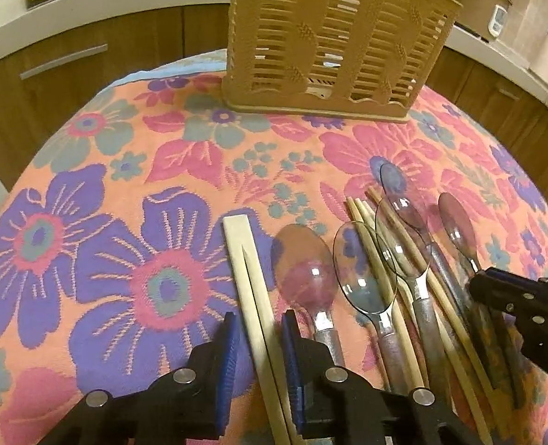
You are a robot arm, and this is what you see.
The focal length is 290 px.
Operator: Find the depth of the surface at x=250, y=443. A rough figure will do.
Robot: approx. 9 centimeters
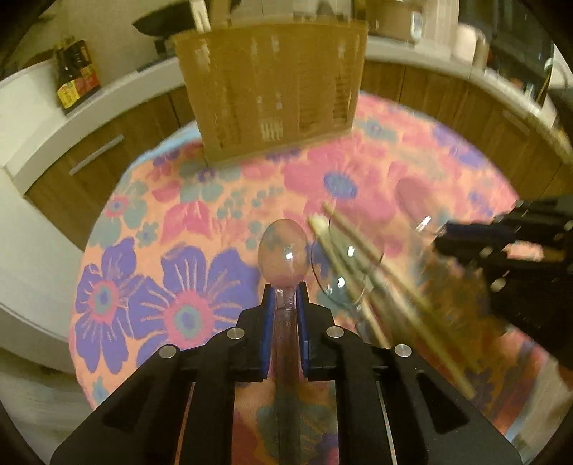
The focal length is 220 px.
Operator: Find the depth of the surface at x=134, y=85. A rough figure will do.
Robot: approx. 22 centimeters
